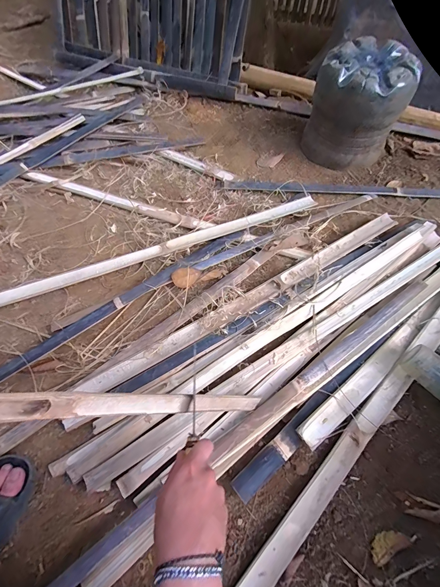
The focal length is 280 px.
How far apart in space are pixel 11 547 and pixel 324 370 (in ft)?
2.004

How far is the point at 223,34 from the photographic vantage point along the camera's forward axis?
0.980 m

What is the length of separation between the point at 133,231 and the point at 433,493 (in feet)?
2.638

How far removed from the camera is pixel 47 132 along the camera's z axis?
35.50 inches

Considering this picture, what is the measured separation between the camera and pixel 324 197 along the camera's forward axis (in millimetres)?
819

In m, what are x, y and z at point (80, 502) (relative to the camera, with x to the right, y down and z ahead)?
(-0.238, 0.357, 0.486)

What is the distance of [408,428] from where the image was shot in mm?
511

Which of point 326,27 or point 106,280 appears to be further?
point 326,27

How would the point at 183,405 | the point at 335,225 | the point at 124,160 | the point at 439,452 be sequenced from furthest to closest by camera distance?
1. the point at 124,160
2. the point at 335,225
3. the point at 439,452
4. the point at 183,405

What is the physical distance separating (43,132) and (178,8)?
0.655m

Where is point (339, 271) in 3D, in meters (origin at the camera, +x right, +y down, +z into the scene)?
(0.279, -0.051, 0.664)

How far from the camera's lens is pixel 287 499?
19.00 inches

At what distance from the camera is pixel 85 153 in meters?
0.894

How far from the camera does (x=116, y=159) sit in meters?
0.893

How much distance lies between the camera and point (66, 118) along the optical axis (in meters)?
0.929

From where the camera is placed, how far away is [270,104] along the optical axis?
103.2 centimetres

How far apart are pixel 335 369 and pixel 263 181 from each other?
58.0 cm

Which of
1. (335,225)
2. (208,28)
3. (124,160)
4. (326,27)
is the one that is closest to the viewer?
(335,225)

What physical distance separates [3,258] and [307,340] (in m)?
0.746

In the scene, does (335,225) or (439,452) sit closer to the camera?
(439,452)

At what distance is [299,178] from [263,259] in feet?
1.099

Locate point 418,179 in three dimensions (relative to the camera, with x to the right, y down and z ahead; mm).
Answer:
(596, -341, 851)
